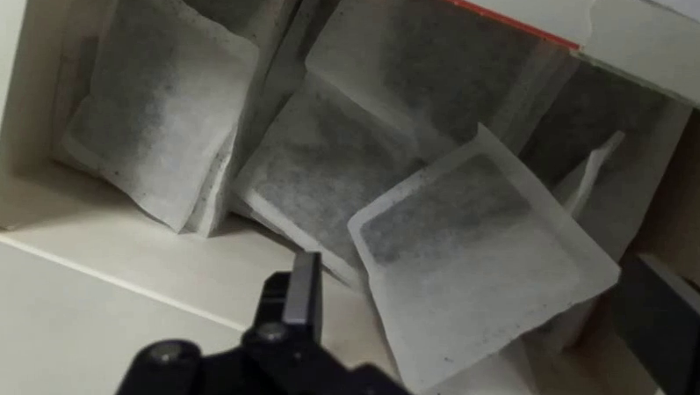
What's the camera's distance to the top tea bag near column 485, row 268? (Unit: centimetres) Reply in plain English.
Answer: From the lens, the top tea bag near column 485, row 268 is about 19.8 cm away.
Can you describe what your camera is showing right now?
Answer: I see several pale, square tea bags with dark contents lying loosely in an open white box, with parts of my black gripper at the edges of the view.
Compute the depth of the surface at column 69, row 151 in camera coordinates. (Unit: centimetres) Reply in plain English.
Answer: From the viewpoint of this photo, the surface at column 69, row 151 is 24.3 cm away.
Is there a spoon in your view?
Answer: No, I don't see a spoon.
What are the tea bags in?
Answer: The tea bags are in a white box.
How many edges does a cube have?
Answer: 12 edges
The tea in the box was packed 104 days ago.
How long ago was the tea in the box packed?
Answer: 104 days ago
